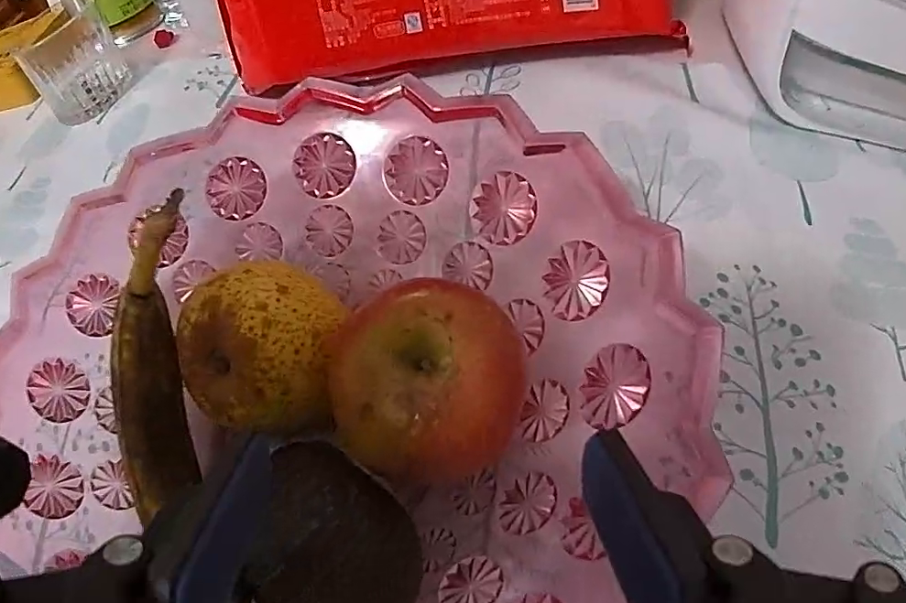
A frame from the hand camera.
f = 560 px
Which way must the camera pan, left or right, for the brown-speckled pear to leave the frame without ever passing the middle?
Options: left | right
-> right
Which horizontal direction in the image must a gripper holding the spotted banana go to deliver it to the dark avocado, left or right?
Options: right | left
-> right
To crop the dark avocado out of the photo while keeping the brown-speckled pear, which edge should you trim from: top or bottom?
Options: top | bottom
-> bottom
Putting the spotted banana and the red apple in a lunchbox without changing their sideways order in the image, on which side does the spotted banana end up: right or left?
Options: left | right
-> left
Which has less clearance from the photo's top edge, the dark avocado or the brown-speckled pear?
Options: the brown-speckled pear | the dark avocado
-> the brown-speckled pear
